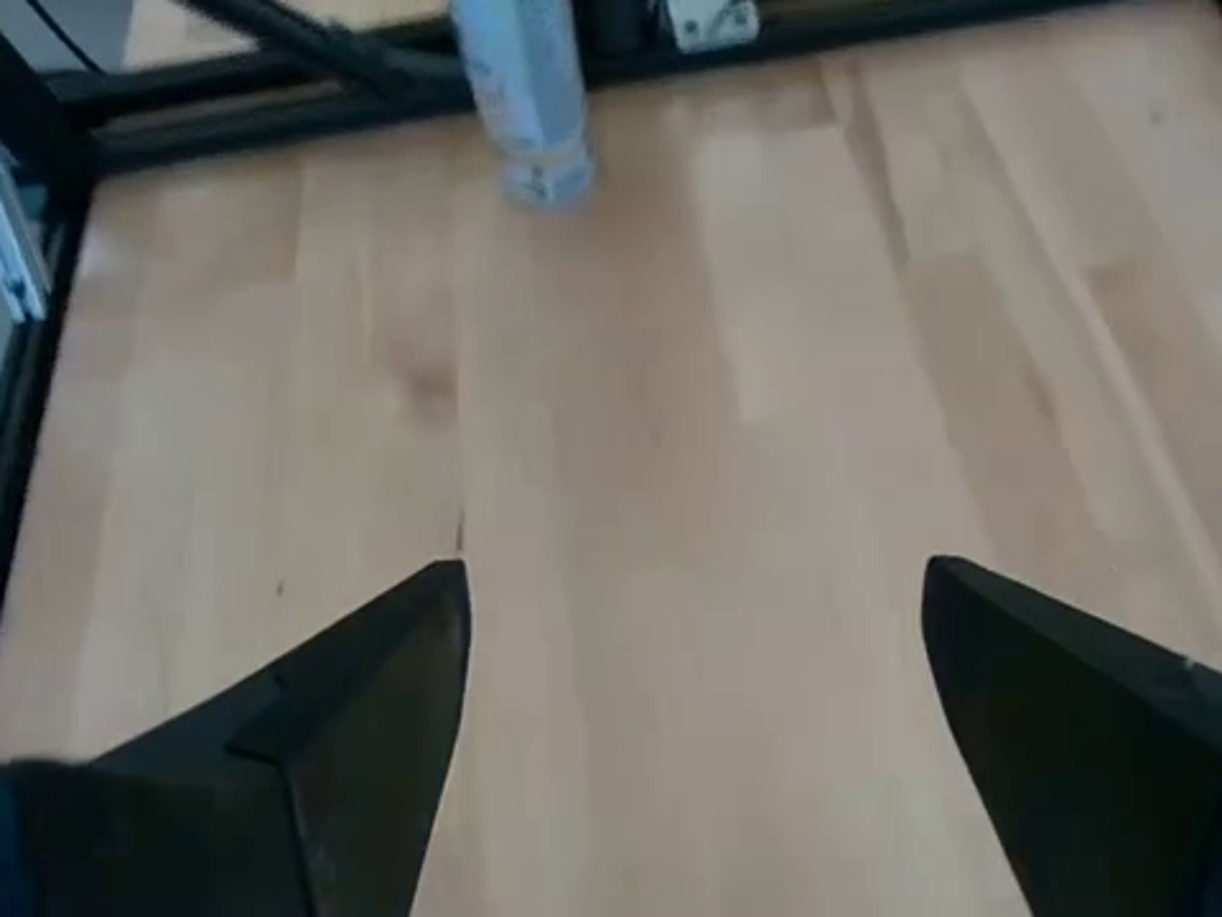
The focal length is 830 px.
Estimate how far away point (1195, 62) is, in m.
0.48
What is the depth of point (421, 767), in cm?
8.5
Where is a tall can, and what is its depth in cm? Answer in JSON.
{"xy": [495, 36], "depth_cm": 37.6}
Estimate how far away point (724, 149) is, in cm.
48.9
